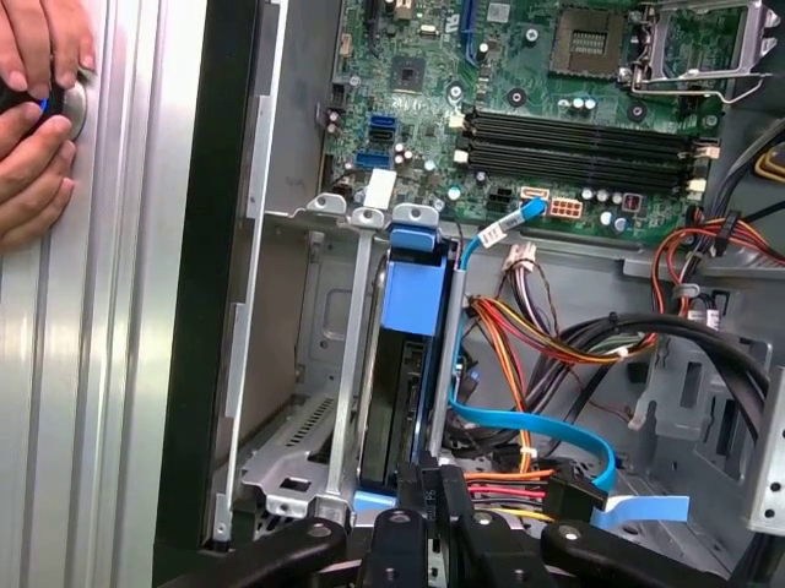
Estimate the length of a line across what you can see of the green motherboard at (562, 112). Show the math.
Actual span ~ 24.3 cm
Endpoints: (334, 88), (718, 130)
Span in pixels = sqrt((718 - 334)**2 + (130 - 88)**2) = 386 px
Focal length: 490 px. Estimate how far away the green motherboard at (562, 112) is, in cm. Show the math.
Distance = focal length * actual span / span in pixels = 490 * 24.3 / 386 = 30.8 cm
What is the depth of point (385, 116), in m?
0.31
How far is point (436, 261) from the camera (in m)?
0.19
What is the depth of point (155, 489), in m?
0.38
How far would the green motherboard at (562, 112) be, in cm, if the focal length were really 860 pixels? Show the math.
Distance = focal length * actual span / span in pixels = 860 * 24.3 / 386 = 54.1 cm
